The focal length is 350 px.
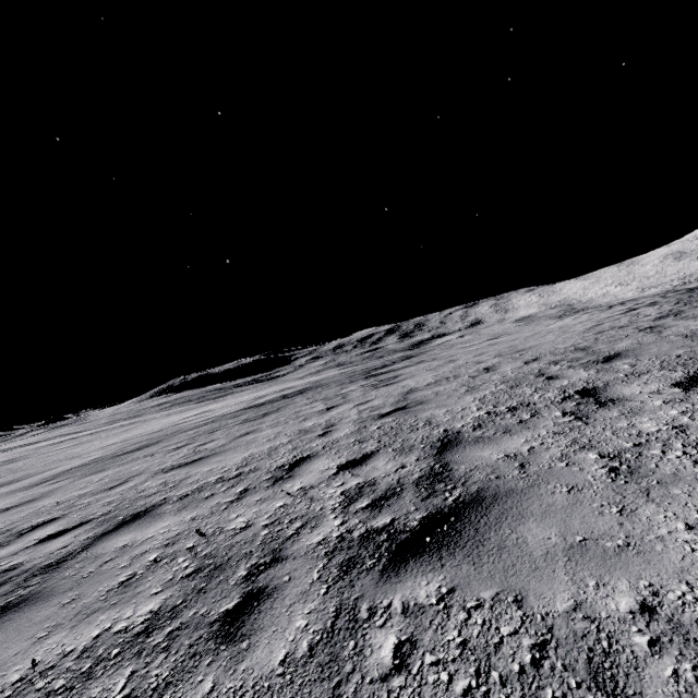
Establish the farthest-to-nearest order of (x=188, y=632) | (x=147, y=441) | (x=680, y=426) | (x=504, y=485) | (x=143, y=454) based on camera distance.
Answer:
(x=147, y=441) → (x=143, y=454) → (x=680, y=426) → (x=504, y=485) → (x=188, y=632)

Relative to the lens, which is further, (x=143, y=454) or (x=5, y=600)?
(x=143, y=454)

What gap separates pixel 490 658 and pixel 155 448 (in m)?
11.0

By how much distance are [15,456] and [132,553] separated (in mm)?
29227

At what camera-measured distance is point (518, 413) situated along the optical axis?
15.2 feet

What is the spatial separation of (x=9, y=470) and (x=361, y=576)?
20841mm

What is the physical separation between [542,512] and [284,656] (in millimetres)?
1867

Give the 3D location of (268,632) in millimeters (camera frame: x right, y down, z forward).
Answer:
(-467, 1649, 2033)

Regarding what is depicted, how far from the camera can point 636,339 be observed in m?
7.51

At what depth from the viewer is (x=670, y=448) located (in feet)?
9.26

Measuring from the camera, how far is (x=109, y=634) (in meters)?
2.37

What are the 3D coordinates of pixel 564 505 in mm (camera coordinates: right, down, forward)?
(1515, 1101, 2455)

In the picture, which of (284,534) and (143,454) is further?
(143,454)

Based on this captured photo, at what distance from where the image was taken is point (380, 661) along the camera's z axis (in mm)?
1680

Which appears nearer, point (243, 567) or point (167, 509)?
point (243, 567)

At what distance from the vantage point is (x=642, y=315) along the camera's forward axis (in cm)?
1132

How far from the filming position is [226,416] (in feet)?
48.3

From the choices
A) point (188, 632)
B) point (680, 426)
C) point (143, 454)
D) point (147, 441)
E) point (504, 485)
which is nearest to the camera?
point (188, 632)

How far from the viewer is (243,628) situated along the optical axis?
6.91 feet

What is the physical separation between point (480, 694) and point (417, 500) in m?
1.64

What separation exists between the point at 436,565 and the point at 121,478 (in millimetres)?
7376

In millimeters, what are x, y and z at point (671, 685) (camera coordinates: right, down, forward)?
(1195, 1247, 1294)

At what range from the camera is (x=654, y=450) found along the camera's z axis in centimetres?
285
